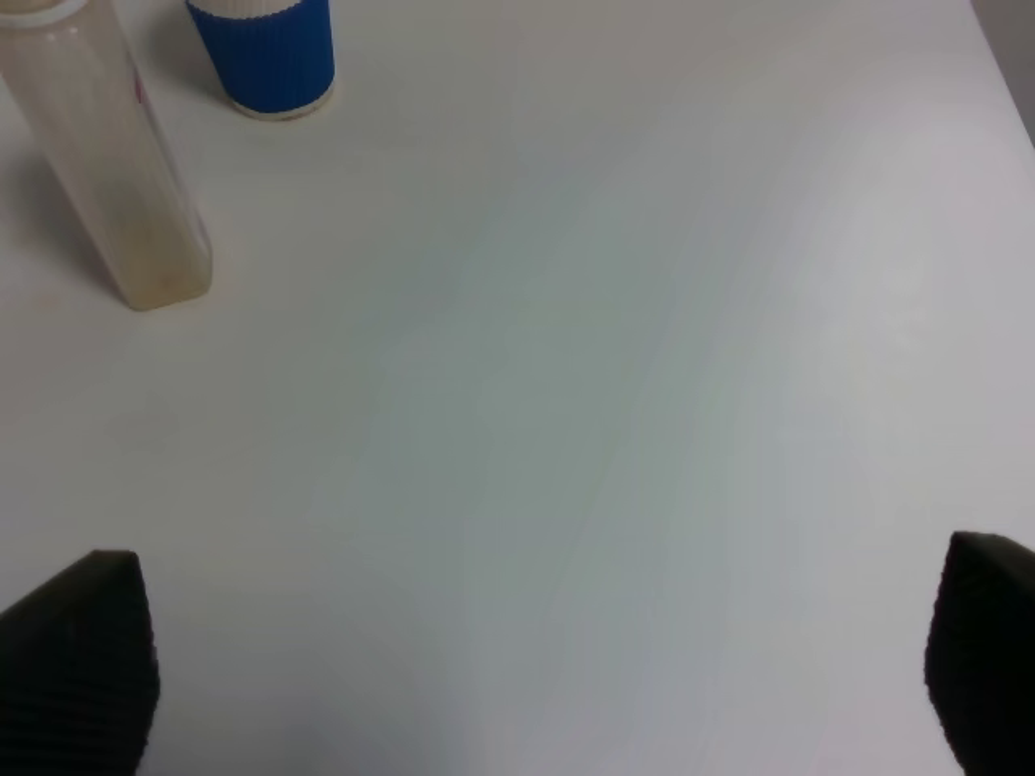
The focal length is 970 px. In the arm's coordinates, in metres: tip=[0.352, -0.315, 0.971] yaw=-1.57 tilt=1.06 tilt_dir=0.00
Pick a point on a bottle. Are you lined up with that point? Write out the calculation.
Bottle: pixel (122, 162)
Going straight down, the gripper lands: below the picture
Offset right in the picture ≈ -0.146 m
Offset up in the picture ≈ 0.237 m
Picture right, in the arm's axes = (cos(yaw), sin(yaw)) = (cos(-1.57), sin(-1.57)) = (0.001, -1.000)
Picture up, in the arm's axes = (-sin(yaw), cos(yaw)) = (1.000, 0.001)
Move = offset right × picture right + offset up × picture up = -0.146 × (0.001, -1.000) + 0.237 × (1.000, 0.001) = (0.237, 0.146) m
New position = tip + move = (0.352, -0.315) + (0.237, 0.146) = (0.589, -0.169) m
Distance to move = √(0.237² + 0.146²) = 0.278 m
Lined up (within 0.02 m)? 0.278 ≥ 0.02, so no
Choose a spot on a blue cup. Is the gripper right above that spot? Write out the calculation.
Blue cup: pixel (264, 52)
Going straight down, the gripper lands: below the picture
Offset right in the picture ≈ -0.121 m
Offset up in the picture ≈ 0.360 m
Picture right, in the arm's axes = (cos(yaw), sin(yaw)) = (cos(-1.57), sin(-1.57)) = (0.001, -1.000)
Picture up, in the arm's axes = (-sin(yaw), cos(yaw)) = (1.000, 0.001)
Move = offset right × picture right + offset up × picture up = -0.121 × (0.001, -1.000) + 0.360 × (1.000, 0.001) = (0.360, 0.121) m
New position = tip + move = (0.352, -0.315) + (0.360, 0.121) = (0.712, -0.194) m
Distance to move = √(0.360² + 0.121²) = 0.380 m
Lined up (within 0.02 m)? 0.380 ≥ 0.02, so no
